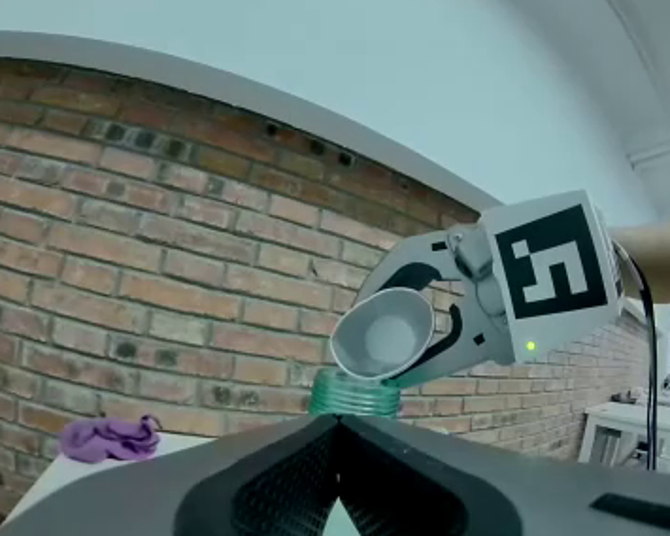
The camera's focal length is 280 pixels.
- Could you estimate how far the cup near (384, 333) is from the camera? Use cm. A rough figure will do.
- Its depth is about 22 cm.
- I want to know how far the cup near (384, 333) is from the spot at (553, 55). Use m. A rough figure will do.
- Around 2.14 m.
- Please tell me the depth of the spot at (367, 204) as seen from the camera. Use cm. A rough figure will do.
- About 71 cm from the camera.
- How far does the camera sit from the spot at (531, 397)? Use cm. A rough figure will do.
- That's 94 cm.
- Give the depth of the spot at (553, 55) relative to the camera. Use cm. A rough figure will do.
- I'd say 126 cm.
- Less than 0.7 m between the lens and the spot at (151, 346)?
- Yes
